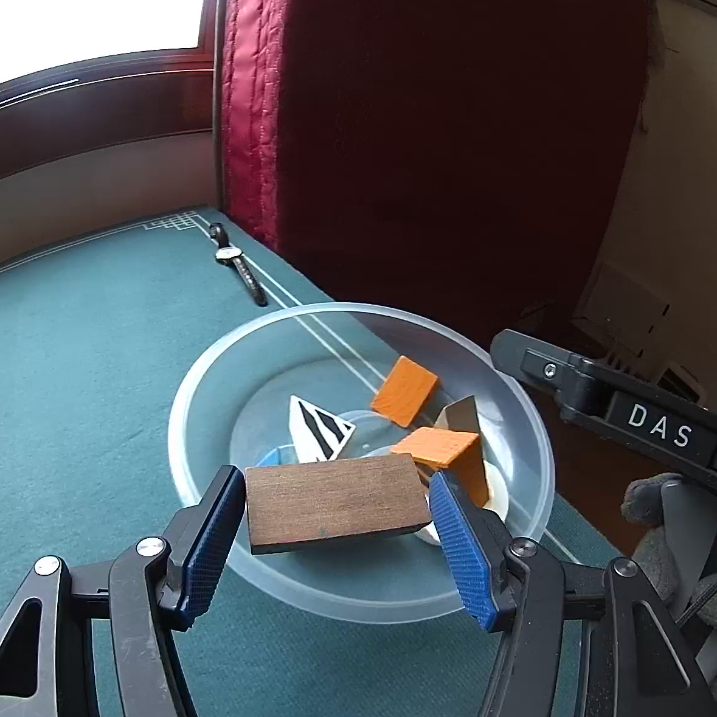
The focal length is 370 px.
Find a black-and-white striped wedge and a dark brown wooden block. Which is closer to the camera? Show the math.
Black-and-white striped wedge: at (318, 427), depth ≈ 19.9 cm
Dark brown wooden block: at (334, 508), depth ≈ 11.2 cm
Comparison: 11.2 < 19.9
Answer: dark brown wooden block
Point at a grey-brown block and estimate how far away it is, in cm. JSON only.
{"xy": [458, 416], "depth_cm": 23.1}
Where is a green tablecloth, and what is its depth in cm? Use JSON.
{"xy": [30, 388], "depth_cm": 22.4}
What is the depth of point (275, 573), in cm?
13.6
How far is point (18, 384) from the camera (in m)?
0.225
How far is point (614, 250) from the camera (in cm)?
136.4
